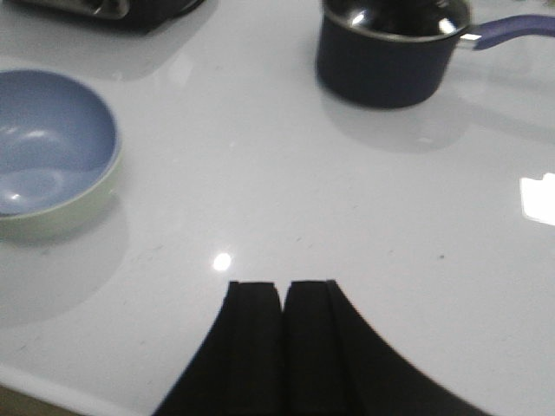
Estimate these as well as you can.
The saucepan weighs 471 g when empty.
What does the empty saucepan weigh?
471 g

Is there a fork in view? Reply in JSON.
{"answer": "no"}

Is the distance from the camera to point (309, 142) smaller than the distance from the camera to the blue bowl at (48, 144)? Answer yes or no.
No.

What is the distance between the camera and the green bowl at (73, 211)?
32.7 centimeters.

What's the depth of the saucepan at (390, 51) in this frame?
45.3 centimeters.

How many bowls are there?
One bowl

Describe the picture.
A black gripper reaches over a glossy white surface with a blue-lined bowl at the left, a dark saucepan at the top right and part of a black object at the top left.

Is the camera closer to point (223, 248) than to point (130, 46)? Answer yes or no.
Yes.

